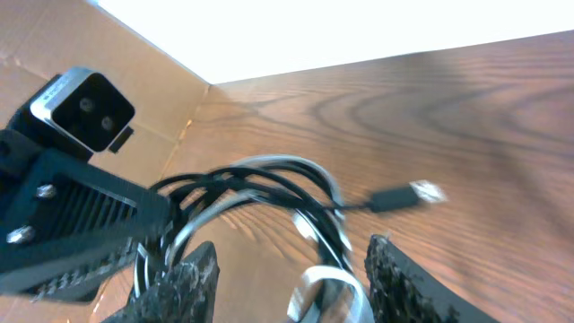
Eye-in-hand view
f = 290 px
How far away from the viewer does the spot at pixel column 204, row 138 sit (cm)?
It's 79.2 cm away.

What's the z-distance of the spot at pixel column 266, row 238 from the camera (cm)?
The spot at pixel column 266, row 238 sits about 47.4 cm away.

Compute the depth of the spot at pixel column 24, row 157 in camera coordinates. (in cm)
Roughly 14.2 cm.

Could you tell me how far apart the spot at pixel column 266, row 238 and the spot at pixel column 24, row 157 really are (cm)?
About 37.0 cm.

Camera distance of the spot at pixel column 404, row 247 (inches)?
12.7 in or so.

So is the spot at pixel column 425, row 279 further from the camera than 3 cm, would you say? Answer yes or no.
Yes.

